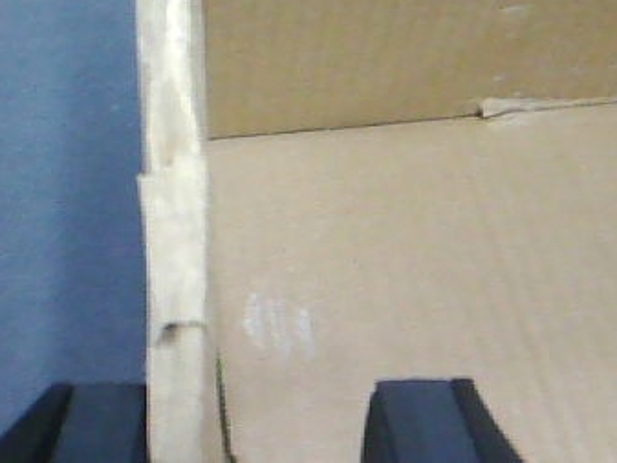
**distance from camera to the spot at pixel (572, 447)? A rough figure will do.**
The camera is 30 centimetres from the spot at pixel (572, 447).

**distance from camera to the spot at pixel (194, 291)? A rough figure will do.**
The camera is 10 centimetres from the spot at pixel (194, 291).

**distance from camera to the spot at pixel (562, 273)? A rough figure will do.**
The camera is 33 centimetres from the spot at pixel (562, 273).

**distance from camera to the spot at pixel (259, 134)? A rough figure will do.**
The camera is 36 centimetres from the spot at pixel (259, 134).

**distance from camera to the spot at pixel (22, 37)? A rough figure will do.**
The camera is 59 centimetres from the spot at pixel (22, 37).

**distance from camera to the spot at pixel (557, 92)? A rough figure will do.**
The camera is 36 centimetres from the spot at pixel (557, 92).

